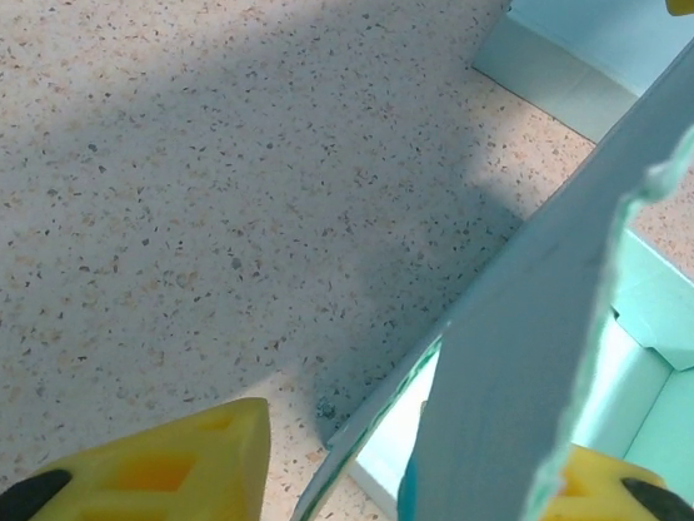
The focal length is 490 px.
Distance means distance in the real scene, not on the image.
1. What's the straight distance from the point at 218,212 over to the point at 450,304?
approx 11.4 centimeters
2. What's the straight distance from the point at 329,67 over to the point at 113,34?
approx 11.1 centimeters
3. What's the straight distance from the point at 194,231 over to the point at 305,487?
approx 11.4 centimeters
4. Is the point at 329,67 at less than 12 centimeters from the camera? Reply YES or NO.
NO
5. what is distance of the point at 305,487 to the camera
I'd say 18.6 centimeters.
